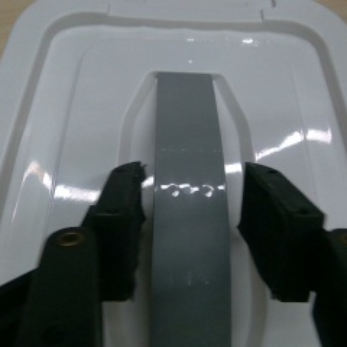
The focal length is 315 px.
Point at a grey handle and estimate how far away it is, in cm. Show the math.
Position in the image: (189, 210)
Edges: (154, 209), (227, 209)
Span in the image = 227 - 154 = 73 px
Actual span: about 2.2 cm
Depth = focal length * actual span / span in the image = 315 * 2.2 / 73 = 9.5 cm
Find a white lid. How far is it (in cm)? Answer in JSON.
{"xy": [39, 130], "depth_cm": 13.9}
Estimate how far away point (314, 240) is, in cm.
7.2
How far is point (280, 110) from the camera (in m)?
0.15
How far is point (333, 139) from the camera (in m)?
0.14
